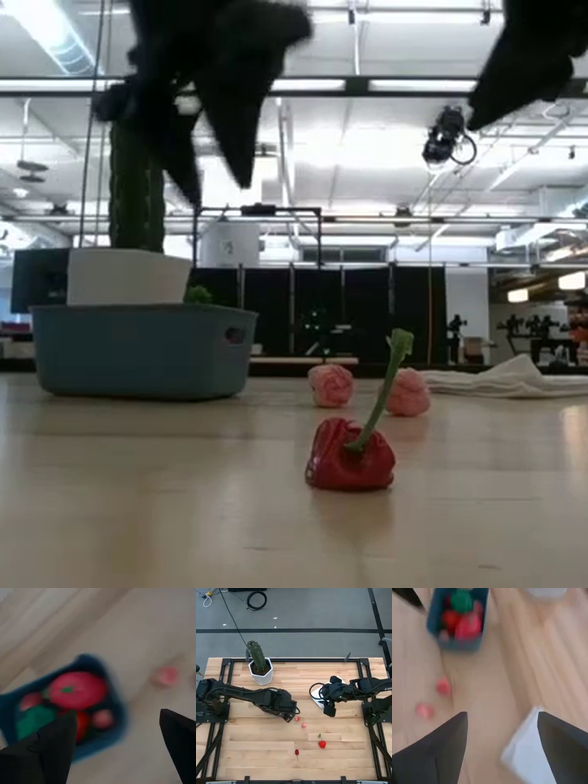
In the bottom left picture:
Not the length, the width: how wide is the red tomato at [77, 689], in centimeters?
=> 4.2 centimeters
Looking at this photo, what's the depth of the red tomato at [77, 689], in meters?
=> 0.194 meters
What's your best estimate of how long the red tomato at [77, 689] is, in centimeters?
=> 6.8 centimeters
